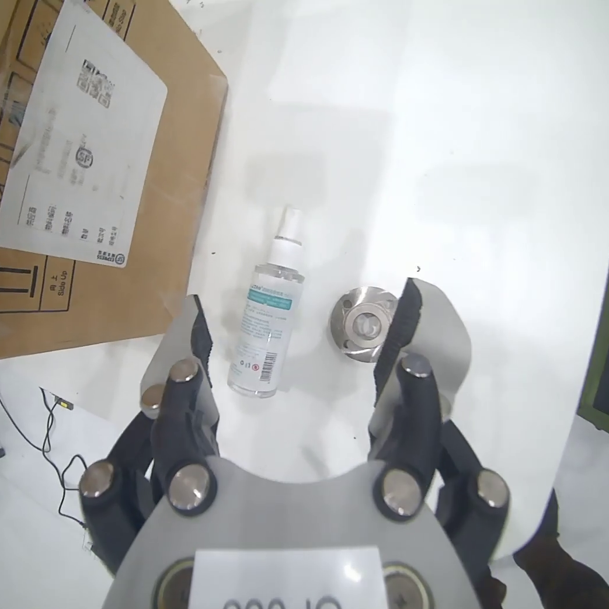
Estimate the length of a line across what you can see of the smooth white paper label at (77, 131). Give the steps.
True size ≈ 7.2 cm
Edges: (23, 119), (151, 149)
Size in pixels = √((151 − 23)² + (149 − 119)²) = 131 px
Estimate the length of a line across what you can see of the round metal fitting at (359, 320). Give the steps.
True size ≈ 5.3 cm
Edges: (347, 355), (372, 287)
Size in pixels = √((372 − 347)² + (355 − 287)²) = 72 px
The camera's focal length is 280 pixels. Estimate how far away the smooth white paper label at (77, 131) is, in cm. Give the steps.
Distance = focal length × true size / size in pixels = 280 × 7.2 / 131 = 15.4 cm
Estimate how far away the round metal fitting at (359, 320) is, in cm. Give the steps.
Distance = focal length × true size / size in pixels = 280 × 5.3 / 72 = 20.6 cm
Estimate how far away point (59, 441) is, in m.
1.128
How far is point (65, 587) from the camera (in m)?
1.150
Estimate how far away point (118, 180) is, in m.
0.170
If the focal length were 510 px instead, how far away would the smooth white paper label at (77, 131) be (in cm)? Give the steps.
Distance = focal length × true size / size in pixels = 510 × 7.2 / 131 = 28.0 cm
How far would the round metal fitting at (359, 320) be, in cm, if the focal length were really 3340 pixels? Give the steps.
Distance = focal length × true size / size in pixels = 3340 × 5.3 / 72 = 245.9 cm
